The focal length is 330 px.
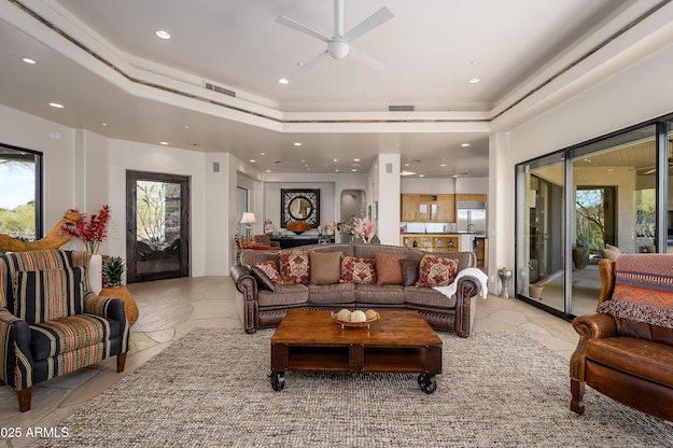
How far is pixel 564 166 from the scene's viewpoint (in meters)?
4.55

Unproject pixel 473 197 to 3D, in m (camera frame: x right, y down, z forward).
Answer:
(4.77, -0.92, 11.37)

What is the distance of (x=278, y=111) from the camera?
5.76 meters

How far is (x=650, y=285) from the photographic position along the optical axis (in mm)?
2289

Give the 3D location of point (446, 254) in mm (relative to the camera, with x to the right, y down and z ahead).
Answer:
(1502, 419, 4459)

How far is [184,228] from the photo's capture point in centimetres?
751

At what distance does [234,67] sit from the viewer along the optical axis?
174 inches

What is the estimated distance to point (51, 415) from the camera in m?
2.20

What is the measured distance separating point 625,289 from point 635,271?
14 cm

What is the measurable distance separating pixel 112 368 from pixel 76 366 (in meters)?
0.45

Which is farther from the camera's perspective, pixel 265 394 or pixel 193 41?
pixel 193 41

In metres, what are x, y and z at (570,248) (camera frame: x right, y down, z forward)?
(3.23, 0.33, 4.51)

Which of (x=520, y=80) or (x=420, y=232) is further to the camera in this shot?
(x=420, y=232)

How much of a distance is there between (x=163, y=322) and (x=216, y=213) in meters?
3.80

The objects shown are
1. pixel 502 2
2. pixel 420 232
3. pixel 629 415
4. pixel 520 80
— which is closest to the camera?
pixel 629 415

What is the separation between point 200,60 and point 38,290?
318cm

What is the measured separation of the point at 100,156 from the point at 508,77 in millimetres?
7173

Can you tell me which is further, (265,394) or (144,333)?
(144,333)

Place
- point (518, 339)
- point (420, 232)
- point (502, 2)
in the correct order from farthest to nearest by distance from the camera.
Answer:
point (420, 232), point (518, 339), point (502, 2)

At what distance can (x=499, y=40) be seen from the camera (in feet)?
12.1

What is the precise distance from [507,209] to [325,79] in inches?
153

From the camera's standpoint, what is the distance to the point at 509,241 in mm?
5790

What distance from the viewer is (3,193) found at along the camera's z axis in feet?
15.8
